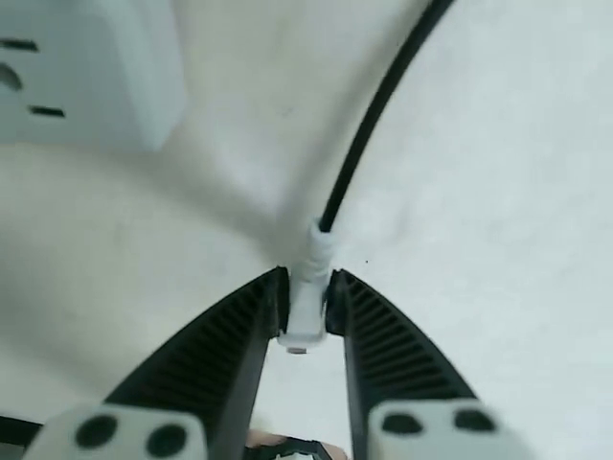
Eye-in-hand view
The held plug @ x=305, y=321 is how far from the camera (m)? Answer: Somewhere near 0.123 metres.
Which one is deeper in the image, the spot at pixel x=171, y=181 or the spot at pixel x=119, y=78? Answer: The spot at pixel x=171, y=181 is the more distant one.
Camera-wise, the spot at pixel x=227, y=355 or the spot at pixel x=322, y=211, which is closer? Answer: The spot at pixel x=227, y=355 is in front.
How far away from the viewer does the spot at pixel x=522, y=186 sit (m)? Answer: 0.103 metres from the camera.
